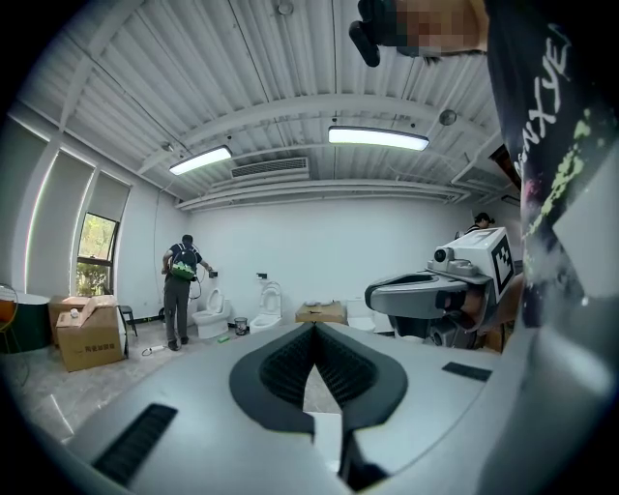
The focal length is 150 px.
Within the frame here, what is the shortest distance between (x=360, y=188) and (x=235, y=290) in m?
2.886

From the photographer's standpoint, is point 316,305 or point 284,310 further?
point 284,310

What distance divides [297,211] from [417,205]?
2386mm

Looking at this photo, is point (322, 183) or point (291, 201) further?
point (291, 201)

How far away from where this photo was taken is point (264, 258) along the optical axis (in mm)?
2595

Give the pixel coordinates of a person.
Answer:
[180,290]

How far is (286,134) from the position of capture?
5.469ft

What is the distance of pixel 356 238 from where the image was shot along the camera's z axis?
250.2cm

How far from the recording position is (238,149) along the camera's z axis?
6.022 ft

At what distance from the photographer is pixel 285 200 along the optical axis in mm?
2683

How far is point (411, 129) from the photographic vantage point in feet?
4.496

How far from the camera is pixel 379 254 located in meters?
2.420

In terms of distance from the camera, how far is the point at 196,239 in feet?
9.237

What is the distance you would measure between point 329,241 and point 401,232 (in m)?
1.368

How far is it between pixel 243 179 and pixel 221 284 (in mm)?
2031

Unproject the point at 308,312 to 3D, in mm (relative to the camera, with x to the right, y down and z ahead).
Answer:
(-35, 785, 1694)

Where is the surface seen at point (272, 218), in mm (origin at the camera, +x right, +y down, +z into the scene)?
(-741, -585, 2715)
